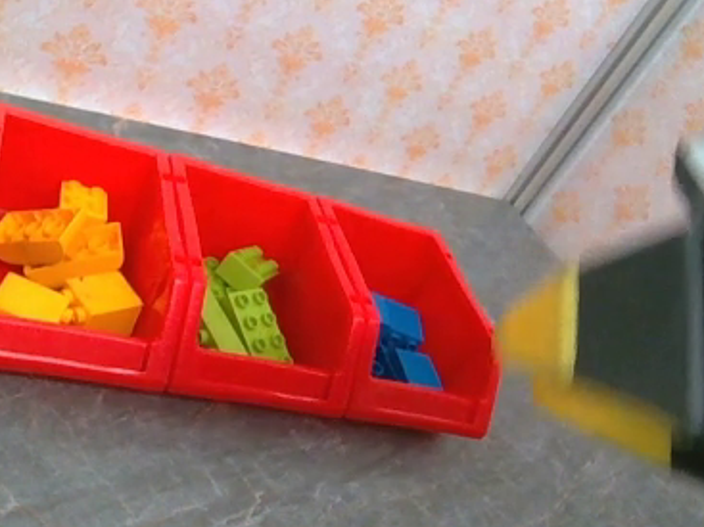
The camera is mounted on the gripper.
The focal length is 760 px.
Is the separation between the spot at pixel [373, 489] and the camera under 90cm? -> Yes.
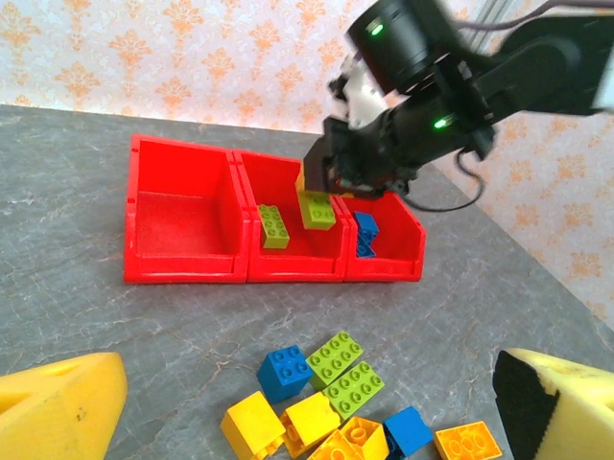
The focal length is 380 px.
Is the separation between the spot at pixel [37, 252] and the camera under 52cm? -> Yes.
